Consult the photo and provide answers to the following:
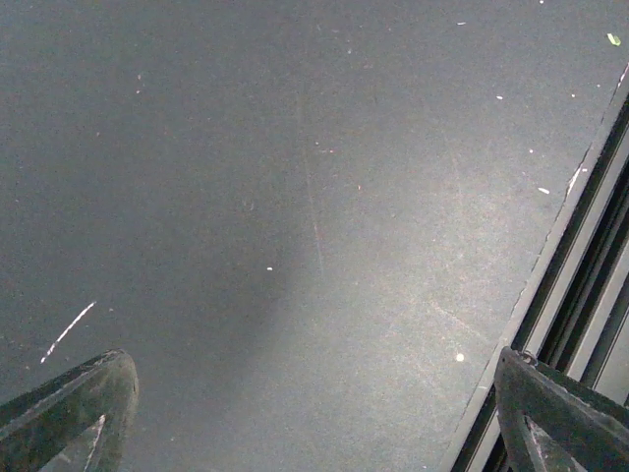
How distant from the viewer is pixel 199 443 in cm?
21.0

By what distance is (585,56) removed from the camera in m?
0.24

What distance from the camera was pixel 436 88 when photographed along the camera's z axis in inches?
9.16

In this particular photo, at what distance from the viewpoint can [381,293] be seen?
0.22 m

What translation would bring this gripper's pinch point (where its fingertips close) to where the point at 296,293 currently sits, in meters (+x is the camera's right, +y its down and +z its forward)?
(-0.012, -0.002, 0.123)

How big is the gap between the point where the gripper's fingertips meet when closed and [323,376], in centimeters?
12.9

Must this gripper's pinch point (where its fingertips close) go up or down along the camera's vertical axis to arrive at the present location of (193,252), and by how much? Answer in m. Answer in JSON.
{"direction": "up", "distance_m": 0.025}

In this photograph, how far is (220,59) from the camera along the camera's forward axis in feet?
0.74

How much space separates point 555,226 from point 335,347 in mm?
151

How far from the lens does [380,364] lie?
219 mm

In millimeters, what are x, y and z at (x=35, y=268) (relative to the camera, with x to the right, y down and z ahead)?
(-155, 17, 212)

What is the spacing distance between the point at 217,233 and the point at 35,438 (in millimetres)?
161

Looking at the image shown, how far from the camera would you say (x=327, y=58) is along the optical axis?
0.23m

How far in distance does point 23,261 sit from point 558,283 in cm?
31.0

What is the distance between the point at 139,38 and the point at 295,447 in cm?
25.1

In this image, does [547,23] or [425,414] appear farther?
[547,23]

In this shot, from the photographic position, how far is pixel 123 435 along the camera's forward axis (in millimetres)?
89

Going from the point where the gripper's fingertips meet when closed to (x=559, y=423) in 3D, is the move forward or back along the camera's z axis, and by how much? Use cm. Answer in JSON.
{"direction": "back", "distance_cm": 2.6}

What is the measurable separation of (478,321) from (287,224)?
4.89 inches

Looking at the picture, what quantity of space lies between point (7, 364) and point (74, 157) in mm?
118

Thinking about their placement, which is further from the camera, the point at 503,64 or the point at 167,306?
the point at 503,64

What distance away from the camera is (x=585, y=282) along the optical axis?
0.768ft

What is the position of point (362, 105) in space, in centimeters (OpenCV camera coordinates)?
(2.8, -7.9, 22.9)

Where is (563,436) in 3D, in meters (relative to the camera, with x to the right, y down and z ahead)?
(0.045, 0.036, 0.069)
